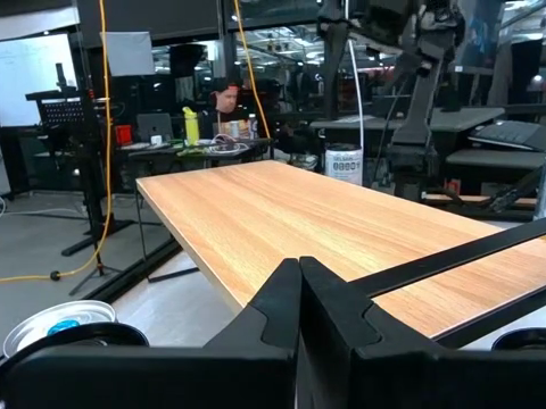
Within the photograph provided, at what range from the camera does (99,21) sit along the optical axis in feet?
11.224

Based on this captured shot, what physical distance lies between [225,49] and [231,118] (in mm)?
877

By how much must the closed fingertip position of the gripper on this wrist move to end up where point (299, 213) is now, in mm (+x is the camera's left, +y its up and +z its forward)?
(-15, 13, 193)

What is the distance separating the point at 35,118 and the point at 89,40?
0.941 meters

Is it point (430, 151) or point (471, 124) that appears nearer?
point (430, 151)

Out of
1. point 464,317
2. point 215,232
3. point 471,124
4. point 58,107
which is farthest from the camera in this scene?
point 58,107

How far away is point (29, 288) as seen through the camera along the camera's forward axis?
7.388 feet

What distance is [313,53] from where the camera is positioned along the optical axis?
11.418 ft

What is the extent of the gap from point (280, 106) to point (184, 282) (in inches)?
126.96

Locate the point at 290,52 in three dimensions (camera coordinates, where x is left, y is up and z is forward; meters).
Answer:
(-0.161, 1.427, 3.476)

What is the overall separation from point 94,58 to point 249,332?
4.029 metres

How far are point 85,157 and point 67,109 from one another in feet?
1.021

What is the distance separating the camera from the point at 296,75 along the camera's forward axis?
11.461 feet

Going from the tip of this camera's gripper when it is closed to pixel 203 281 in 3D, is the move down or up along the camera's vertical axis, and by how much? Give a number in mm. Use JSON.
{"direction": "down", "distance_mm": 86}

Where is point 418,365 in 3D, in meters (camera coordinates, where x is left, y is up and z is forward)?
(-0.015, -0.017, 0.039)

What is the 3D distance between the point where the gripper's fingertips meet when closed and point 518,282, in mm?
137

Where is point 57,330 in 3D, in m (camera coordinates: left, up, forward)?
(0.111, -0.064, 0.183)

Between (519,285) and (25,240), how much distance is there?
3.628 metres

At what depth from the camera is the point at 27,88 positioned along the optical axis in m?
3.494

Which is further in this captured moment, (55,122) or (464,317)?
(55,122)

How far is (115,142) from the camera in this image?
259.9 centimetres

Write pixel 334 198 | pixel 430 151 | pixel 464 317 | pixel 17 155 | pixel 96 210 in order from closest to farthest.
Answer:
pixel 464 317
pixel 334 198
pixel 430 151
pixel 96 210
pixel 17 155

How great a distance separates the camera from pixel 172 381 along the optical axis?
0.035 metres

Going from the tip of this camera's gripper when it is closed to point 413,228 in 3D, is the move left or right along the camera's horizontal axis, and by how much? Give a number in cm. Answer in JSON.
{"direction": "right", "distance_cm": 9.1}

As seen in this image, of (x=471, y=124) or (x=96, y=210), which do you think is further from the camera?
(x=96, y=210)

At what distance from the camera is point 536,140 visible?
1107 mm

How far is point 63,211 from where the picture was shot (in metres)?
3.692
